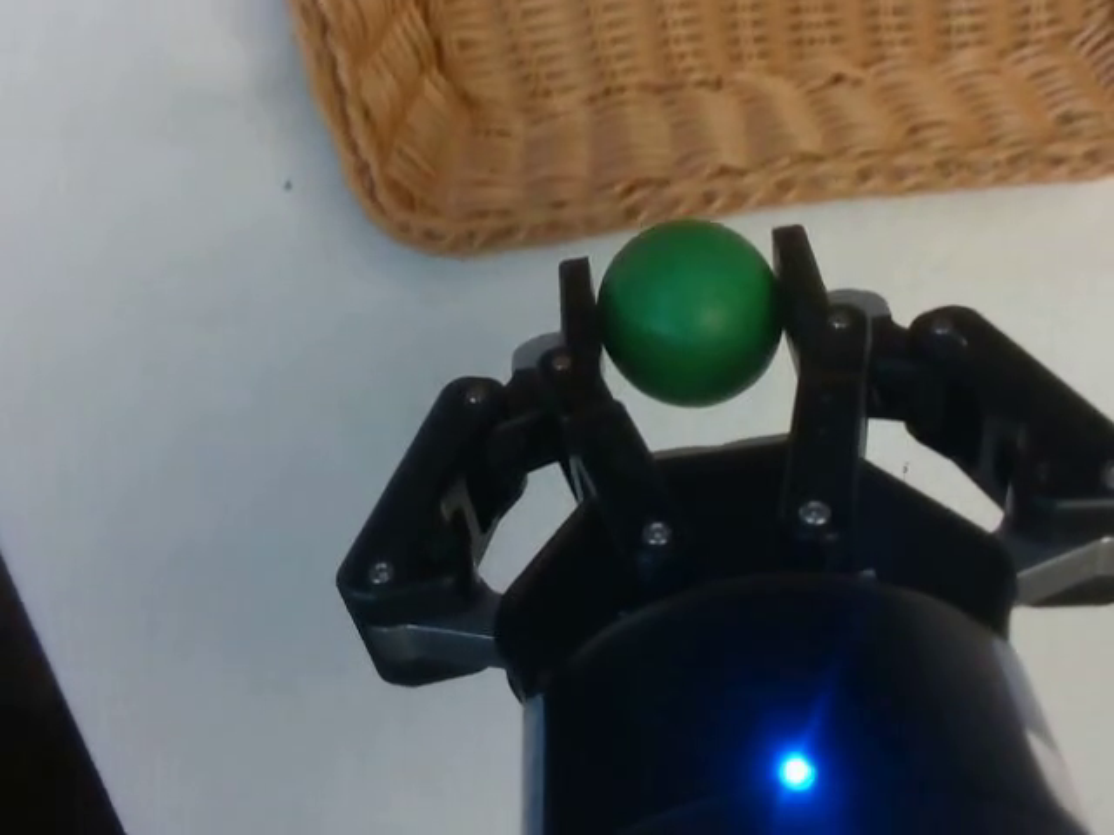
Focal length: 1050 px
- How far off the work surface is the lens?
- About 15.9 inches.
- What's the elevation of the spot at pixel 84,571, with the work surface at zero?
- About 0.0 inches.
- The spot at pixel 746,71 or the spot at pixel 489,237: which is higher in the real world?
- The spot at pixel 489,237.
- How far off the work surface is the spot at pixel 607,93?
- About 0.6 inches.
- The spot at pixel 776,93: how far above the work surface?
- About 1.0 inches.
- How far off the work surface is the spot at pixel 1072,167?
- About 2.4 inches.
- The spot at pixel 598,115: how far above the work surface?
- About 0.9 inches.
